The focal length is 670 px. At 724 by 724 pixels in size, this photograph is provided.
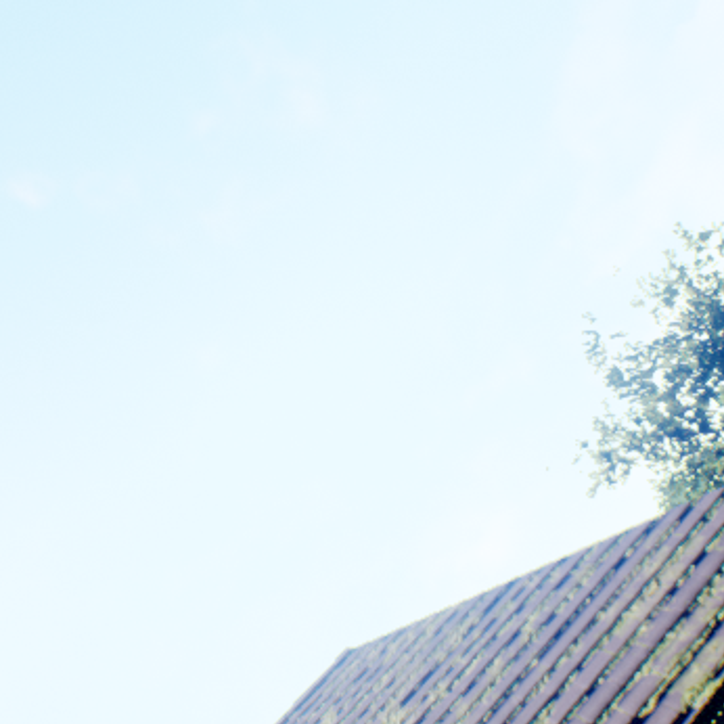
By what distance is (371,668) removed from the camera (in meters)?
10.0

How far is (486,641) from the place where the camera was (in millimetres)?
8264

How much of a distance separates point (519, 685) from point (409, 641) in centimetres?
307

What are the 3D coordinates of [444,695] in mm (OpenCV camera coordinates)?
(940, 3923, 7918)

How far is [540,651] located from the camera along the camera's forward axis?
7270 millimetres

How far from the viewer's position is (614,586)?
7.30 metres

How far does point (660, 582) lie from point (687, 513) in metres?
1.02

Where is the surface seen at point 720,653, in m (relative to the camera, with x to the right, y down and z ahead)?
(2.81, 2.32, 5.49)

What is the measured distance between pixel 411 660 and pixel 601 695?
12.3ft

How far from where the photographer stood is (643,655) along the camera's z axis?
6.10 m

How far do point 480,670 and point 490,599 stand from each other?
4.54ft

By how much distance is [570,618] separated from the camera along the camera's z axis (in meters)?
7.40

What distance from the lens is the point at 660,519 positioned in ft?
25.4

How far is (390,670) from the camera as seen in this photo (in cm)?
951

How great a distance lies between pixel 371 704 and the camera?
9071 millimetres

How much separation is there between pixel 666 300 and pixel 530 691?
42838mm

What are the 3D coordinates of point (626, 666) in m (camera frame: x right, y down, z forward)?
(2.34, 2.73, 6.14)
